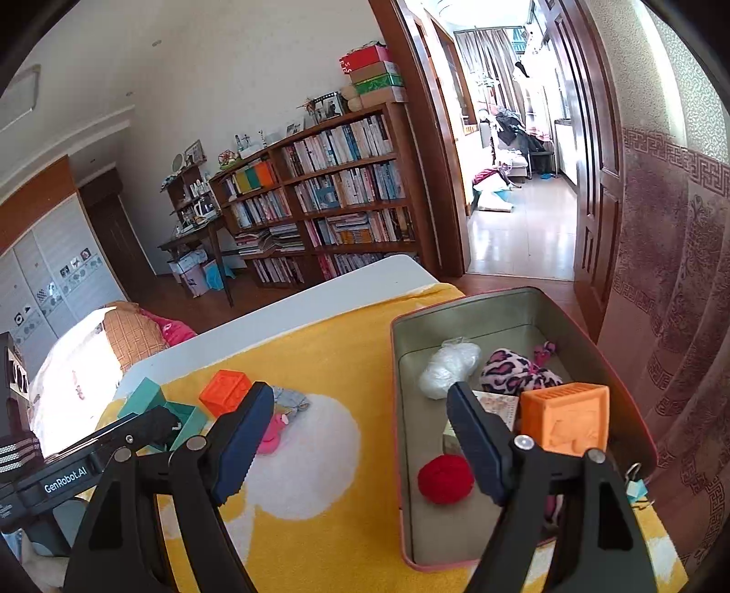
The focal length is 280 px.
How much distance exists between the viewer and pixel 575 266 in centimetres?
125.0

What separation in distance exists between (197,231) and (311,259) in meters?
1.067

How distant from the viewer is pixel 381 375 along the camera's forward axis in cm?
31.5

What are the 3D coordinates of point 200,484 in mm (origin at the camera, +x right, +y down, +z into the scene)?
(-40, 44, 53)

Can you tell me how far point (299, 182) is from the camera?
1.595 meters

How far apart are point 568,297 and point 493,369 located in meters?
1.461

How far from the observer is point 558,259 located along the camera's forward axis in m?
1.561

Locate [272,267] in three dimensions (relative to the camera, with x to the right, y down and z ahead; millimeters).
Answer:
(-715, -359, 2221)

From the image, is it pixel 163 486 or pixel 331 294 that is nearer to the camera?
pixel 163 486

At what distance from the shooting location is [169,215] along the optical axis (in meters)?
2.855

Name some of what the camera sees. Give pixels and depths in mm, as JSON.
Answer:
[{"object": "orange block", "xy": [565, 419], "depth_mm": 126}, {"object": "red-walled tin", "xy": [484, 300], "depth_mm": 288}, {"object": "white bag", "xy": [450, 366], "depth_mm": 245}, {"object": "leopard-print cloth", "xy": [510, 370], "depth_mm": 208}, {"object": "red ball", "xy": [444, 478], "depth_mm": 159}]

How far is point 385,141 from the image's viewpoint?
1.199 meters

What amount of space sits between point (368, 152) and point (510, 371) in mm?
1386

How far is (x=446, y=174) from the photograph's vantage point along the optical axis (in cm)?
131.0

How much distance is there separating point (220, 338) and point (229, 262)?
2.632m

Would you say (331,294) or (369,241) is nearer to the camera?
(331,294)

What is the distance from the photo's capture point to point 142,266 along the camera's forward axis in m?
3.949

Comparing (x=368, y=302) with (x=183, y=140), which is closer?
(x=368, y=302)
